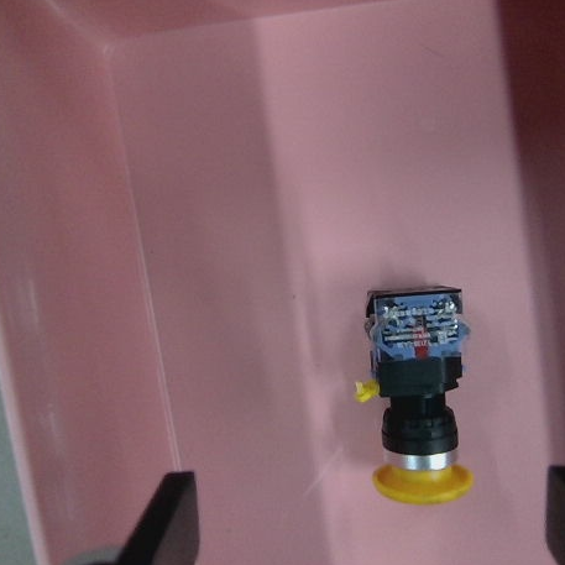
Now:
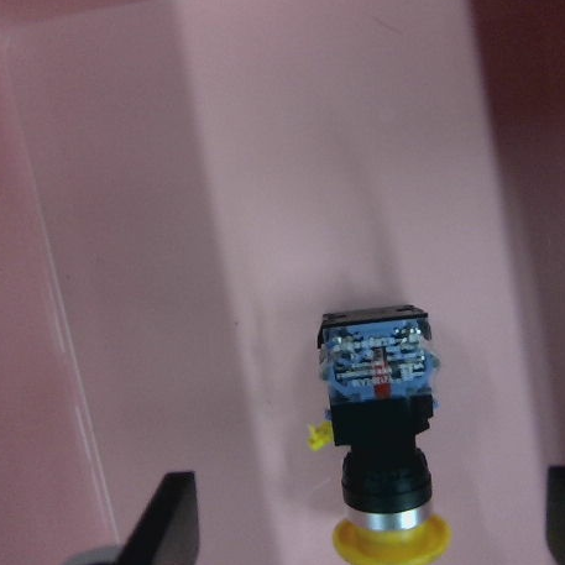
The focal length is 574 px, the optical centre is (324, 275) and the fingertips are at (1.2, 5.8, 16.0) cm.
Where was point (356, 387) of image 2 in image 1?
[400, 348]
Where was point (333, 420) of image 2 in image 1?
[378, 377]
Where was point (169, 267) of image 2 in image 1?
[239, 247]
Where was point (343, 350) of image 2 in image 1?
[390, 317]
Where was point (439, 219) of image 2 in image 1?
[469, 212]
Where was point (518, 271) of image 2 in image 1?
[534, 259]
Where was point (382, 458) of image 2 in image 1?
[419, 408]
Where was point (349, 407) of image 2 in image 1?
[393, 365]
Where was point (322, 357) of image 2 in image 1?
[371, 323]
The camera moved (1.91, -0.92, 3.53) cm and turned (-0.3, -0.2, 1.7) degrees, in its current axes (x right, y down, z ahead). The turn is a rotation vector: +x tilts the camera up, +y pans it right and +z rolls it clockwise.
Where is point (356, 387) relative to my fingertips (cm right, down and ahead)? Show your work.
In image 1: (400, 348)
Lens distortion: small
With the camera's turn undone = (400, 348) rotated by (0.3, 0.2, -1.7) degrees = (404, 343)
Shift in x = 404 - 356 = 48 px
Pixels from centre = 404 - 324 = 80 px
Depth = (focal length * move right - pixels from centre * move ahead) / shift = (574 * 1.91 - 80 * 3.53) / 48 = (1096.34 - 282.4) / 48 = 813.94 / 48 = 17.0 cm
Right of the camera = (x - centre x) * depth / focal length = (356 - 324) * 17.0 / 574 = 0.9 cm
Down from the camera = (y - centre y) * depth / focal length = (387 - 275) * 17.0 / 574 = 3.3 cm
From the fingertips = (right, down, depth) - fingertips = (0.9, 3.3, 17.0) - (1.2, 5.8, 16.0) = (-0.3, -2.5, 1.0) cm
Would closing now pinch that exact spot? no
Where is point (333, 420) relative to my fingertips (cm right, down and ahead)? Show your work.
In image 1: (378, 377)
Lens distortion: small
With the camera's turn undone = (378, 377) rotated by (0.3, 0.2, -1.7) degrees = (383, 372)
Shift in x = 383 - 333 = 50 px
Pixels from centre = 383 - 324 = 59 px
Depth = (focal length * move right - pixels from centre * move ahead) / shift = (574 * 1.91 - 59 * 3.53) / 50 = (1096.34 - 208.27) / 50 = 888.07 / 50 = 17.8 cm
Right of the camera = (x - centre x) * depth / focal length = (333 - 324) * 17.8 / 574 = 0.3 cm
Down from the camera = (y - centre y) * depth / focal length = (420 - 275) * 17.8 / 574 = 4.5 cm
From the fingertips = (right, down, depth) - fingertips = (0.3, 4.5, 17.8) - (1.2, 5.8, 16.0) = (-0.9, -1.3, 1.8) cm
Would closing now pinch that exact spot? no
